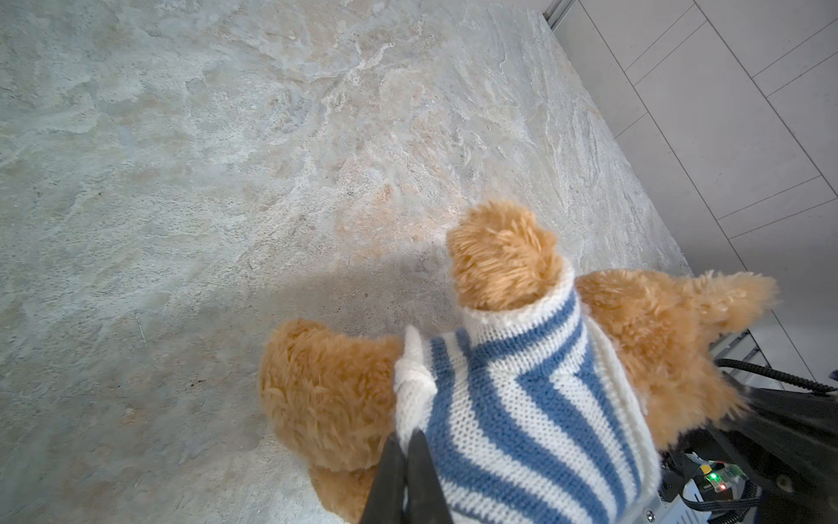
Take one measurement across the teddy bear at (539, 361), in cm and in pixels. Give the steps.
Physical span ≈ 21.8 cm
Edges: (261, 362), (711, 361)
Span in the image = √((711 - 261)² + (362 - 361)²) = 450 px
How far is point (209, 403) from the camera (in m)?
0.214
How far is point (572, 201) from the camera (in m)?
0.470
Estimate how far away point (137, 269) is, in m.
0.224
